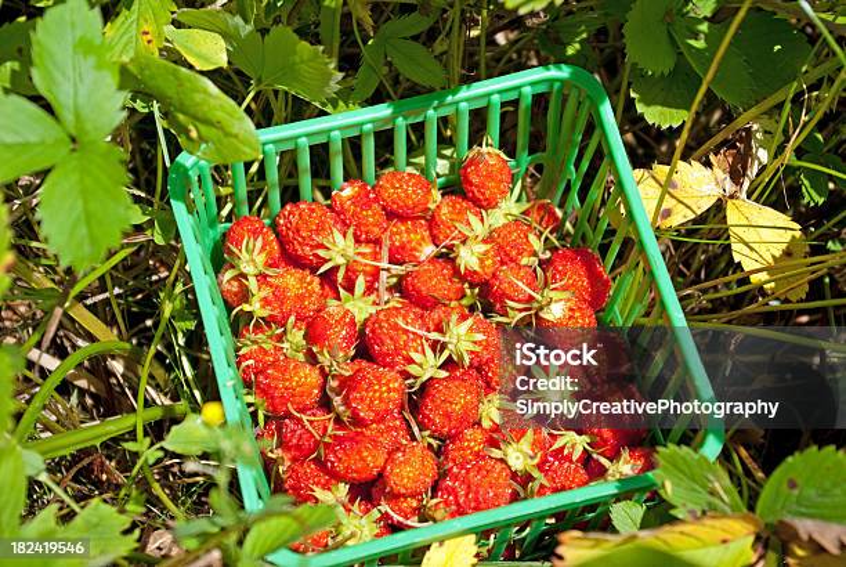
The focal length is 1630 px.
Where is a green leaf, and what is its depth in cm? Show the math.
Position in the image: (745, 56)
Edge pixels: (676, 40), (803, 62)
Apparent size = sqrt((803 - 676)^2 + (62 - 40)^2) = 129 px
True size ≈ 3.3 cm
Distance from the camera = focal length * true size / apparent size = 1630 * 3.3 / 129 = 41.7 cm
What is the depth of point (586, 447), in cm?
39.2
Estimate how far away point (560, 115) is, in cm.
42.8
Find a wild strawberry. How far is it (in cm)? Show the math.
Position in the image: (286, 296)
Edge pixels: (243, 306), (321, 291)
Apparent size = sqrt((321 - 243)^2 + (306 - 291)^2) = 79 px
True size ≈ 1.9 cm
Distance from the camera = focal length * true size / apparent size = 1630 * 1.9 / 79 = 39.2 cm
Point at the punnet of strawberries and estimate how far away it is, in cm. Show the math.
Position in the image: (409, 347)
Edge pixels: (293, 202), (534, 497)
Apparent size = sqrt((534 - 293)^2 + (497 - 202)^2) = 381 px
True size ≈ 9.3 cm
Distance from the camera = focal length * true size / apparent size = 1630 * 9.3 / 381 = 39.8 cm
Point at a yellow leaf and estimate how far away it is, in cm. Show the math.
Position in the image: (766, 245)
Edge pixels: (734, 199), (802, 298)
Apparent size = sqrt((802 - 734)^2 + (298 - 199)^2) = 120 px
True size ≈ 3.1 cm
Distance from the camera = focal length * true size / apparent size = 1630 * 3.1 / 120 = 42.1 cm
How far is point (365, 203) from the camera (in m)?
0.409
